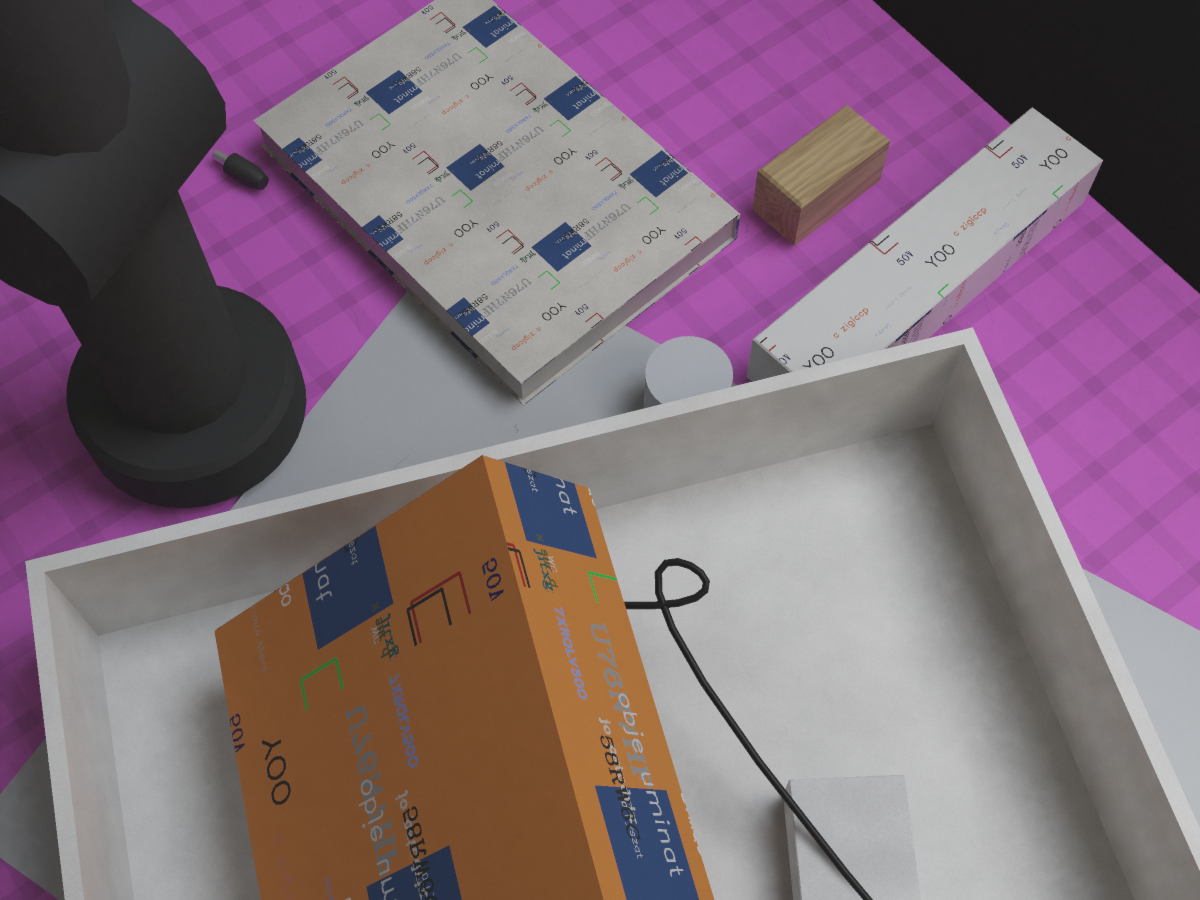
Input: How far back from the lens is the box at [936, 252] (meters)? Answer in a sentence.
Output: In camera coordinates, the box at [936, 252] has a depth of 0.722 m.
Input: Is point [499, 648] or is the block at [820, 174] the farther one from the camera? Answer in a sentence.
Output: Depth comparison of point [499, 648] and the block at [820, 174]: the farther is the block at [820, 174].
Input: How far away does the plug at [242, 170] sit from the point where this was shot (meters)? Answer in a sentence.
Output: The plug at [242, 170] is at a depth of 0.777 m.
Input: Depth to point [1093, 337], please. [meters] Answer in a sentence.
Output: Measured from the camera, point [1093, 337] is 0.743 m away.
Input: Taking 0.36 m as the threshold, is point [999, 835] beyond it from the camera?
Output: Yes
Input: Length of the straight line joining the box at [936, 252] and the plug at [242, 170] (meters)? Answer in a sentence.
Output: The segment joining the box at [936, 252] and the plug at [242, 170] has a length of 0.345 m.
